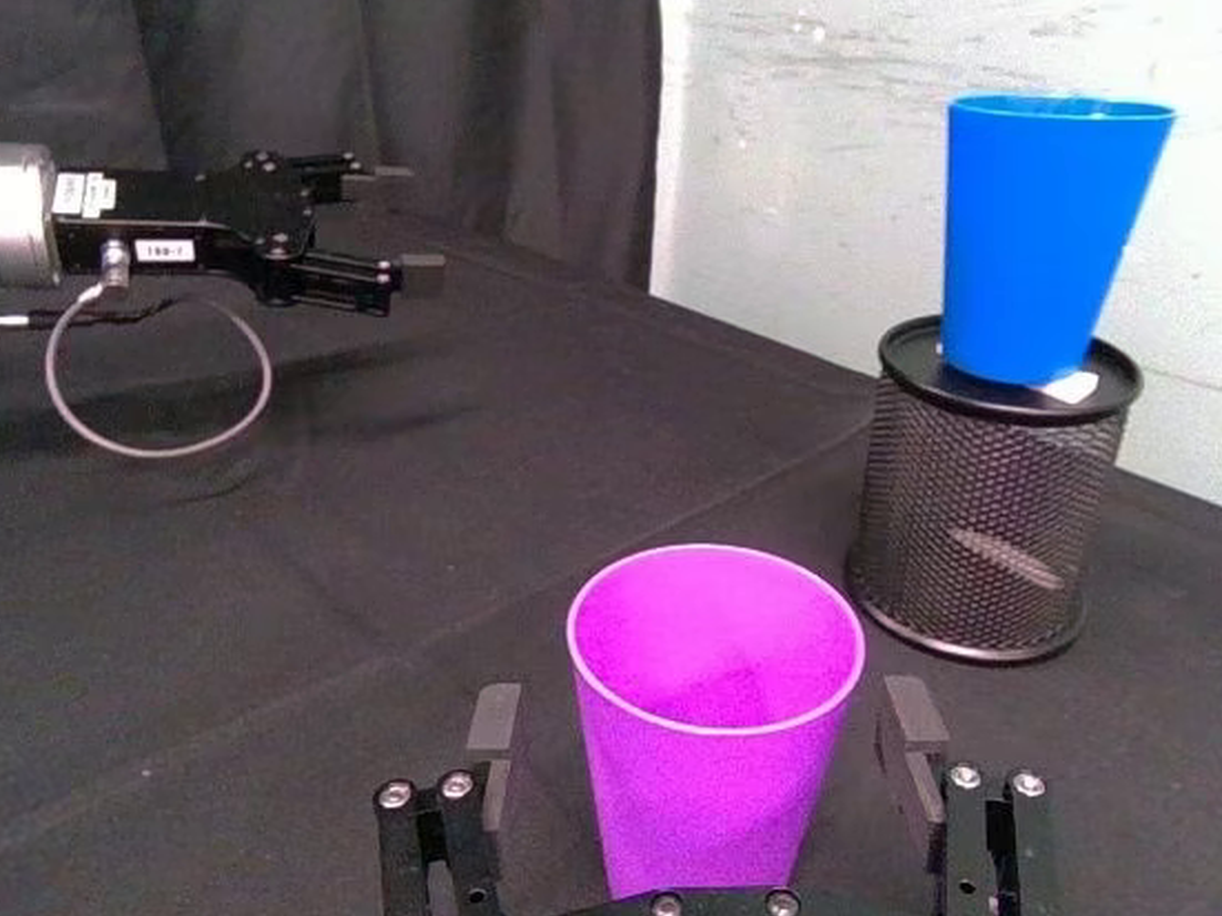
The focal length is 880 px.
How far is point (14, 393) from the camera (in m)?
0.471
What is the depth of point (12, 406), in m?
0.455
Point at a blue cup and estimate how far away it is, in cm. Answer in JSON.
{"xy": [1050, 174], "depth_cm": 23.9}
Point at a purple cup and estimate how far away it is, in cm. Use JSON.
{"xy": [715, 655], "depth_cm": 22.2}
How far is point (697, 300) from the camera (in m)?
1.047
